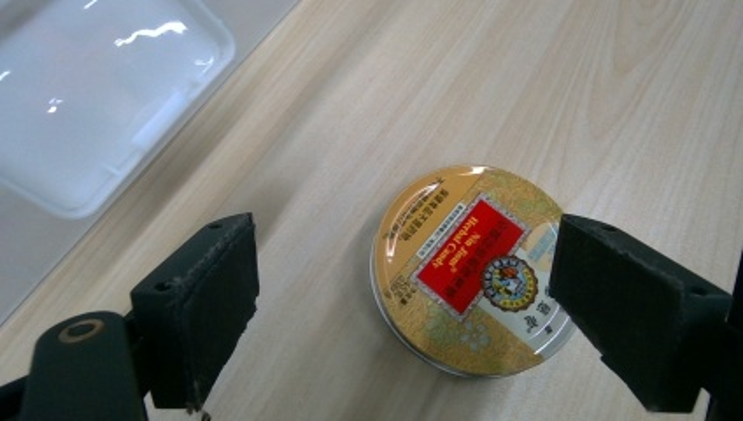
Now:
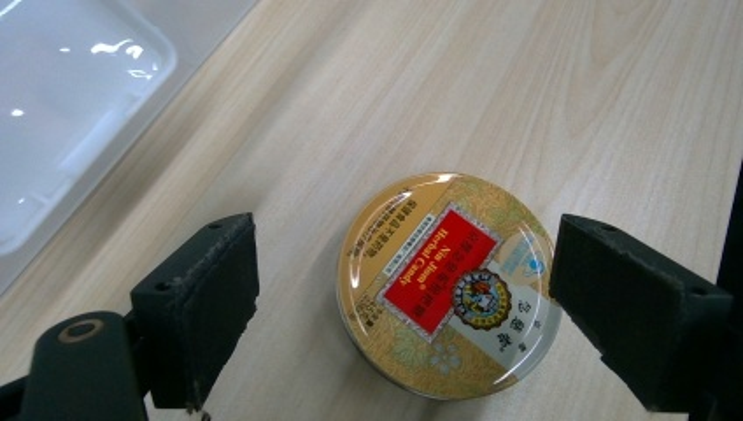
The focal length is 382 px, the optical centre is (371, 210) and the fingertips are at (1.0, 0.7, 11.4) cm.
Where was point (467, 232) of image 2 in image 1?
[496, 221]
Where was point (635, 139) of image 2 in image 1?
[655, 143]
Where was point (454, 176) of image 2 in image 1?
[484, 168]
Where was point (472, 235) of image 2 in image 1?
[500, 224]
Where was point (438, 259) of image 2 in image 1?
[468, 245]
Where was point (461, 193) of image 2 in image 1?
[491, 185]
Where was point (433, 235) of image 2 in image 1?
[464, 223]
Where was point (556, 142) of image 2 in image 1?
[579, 144]
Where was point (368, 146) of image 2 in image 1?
[399, 142]
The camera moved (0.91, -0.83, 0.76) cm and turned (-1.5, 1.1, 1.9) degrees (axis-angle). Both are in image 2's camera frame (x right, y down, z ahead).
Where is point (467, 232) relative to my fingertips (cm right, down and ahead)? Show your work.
In image 1: (496, 221)
Lens distortion: small
Without the rotation = (496, 221) rotated by (1.5, -1.1, -1.9) degrees = (488, 207)
Disparity in y = 207 - 232 = -25 px
Pixels from centre = 207 - 210 = -3 px
Depth = (focal length × move down - pixels from centre × move ahead) / disparity = (382 × (-0.83) - (-3) × 0.76) / (-25) = (-317.06 - (-2.28)) / (-25) = -314.78 / (-25) = 12.6 cm
Right of the camera = (x - centre x) × depth / focal length = (467 - 371) × 12.6 / 382 = 3.2 cm
Down from the camera = (y - centre y) × depth / focal length = (232 - 210) × 12.6 / 382 = 0.7 cm
Offset = (right, down, depth) - fingertips = (3.2, 0.7, 12.6) - (1.0, 0.7, 11.4) = (2.2, 0.0, 1.2) cm
If I closed now, would that point be between the fingertips? maybe
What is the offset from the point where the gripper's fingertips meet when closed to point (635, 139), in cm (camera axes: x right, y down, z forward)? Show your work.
In image 1: (655, 143)
Lens distortion: small
Without the rotation = (655, 143) rotated by (1.5, -1.1, -1.9) degrees = (643, 124)
Disparity in y = 124 - 139 = -15 px
Pixels from centre = 124 - 210 = -86 px
Depth = (focal length × move down - pixels from centre × move ahead) / disparity = (382 × (-0.83) - (-86) × 0.76) / (-15) = (-317.06 - (-65.36)) / (-15) = -251.7 / (-15) = 16.8 cm
Right of the camera = (x - centre x) × depth / focal length = (635 - 371) × 16.8 / 382 = 11.6 cm
Down from the camera = (y - centre y) × depth / focal length = (139 - 210) × 16.8 / 382 = -3.1 cm
Offset = (right, down, depth) - fingertips = (11.6, -3.1, 16.8) - (1.0, 0.7, 11.4) = (10.6, -3.8, 5.4) cm
If I closed now, would that point be between the fingertips? no
